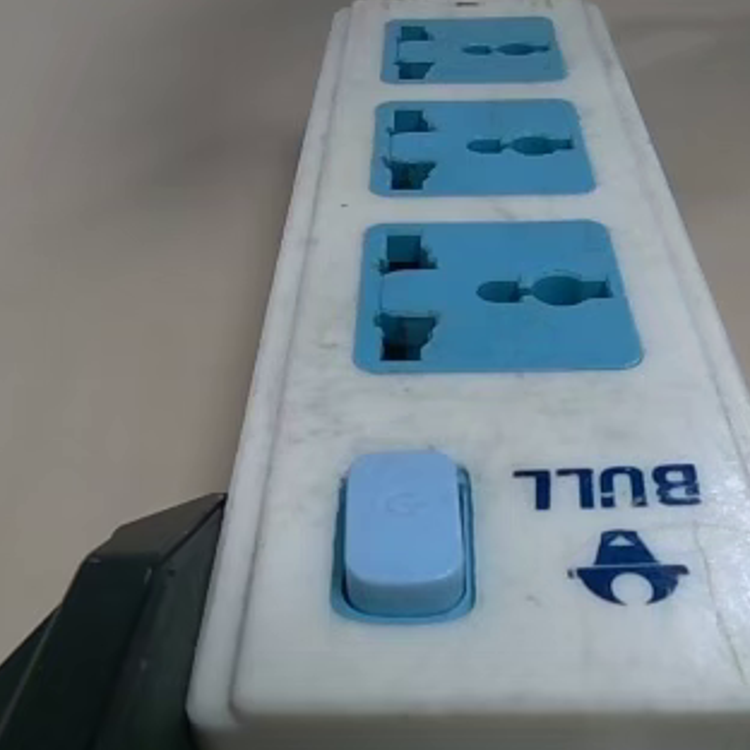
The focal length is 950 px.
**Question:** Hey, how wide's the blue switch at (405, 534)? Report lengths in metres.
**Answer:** ~0.012 metres

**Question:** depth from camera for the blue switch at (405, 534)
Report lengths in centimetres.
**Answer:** ~8.5 centimetres

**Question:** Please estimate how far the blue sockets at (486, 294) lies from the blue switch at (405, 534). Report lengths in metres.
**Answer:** ~0.046 metres

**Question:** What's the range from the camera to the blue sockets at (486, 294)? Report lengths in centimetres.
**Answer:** ~12.0 centimetres

